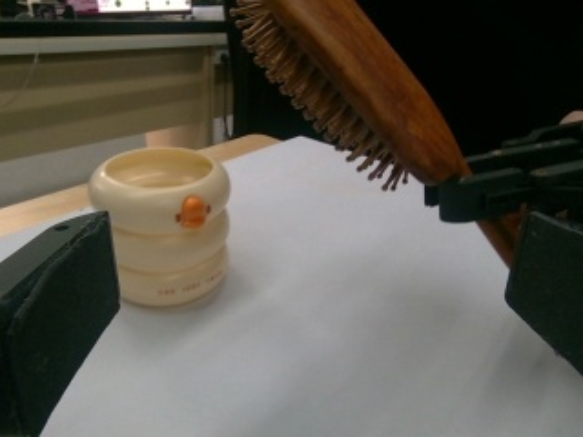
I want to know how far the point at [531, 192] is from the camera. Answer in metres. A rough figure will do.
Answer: That's 0.20 m.
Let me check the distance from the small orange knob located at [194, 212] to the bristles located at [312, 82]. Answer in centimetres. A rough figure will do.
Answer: ~12 cm
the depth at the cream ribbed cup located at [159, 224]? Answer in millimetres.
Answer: 255 mm from the camera.
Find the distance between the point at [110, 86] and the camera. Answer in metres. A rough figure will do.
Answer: That's 1.53 m.
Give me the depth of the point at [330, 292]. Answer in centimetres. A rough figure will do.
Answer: Looks like 33 cm.
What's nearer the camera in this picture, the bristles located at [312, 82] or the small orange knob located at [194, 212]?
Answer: The bristles is nearer the lens.
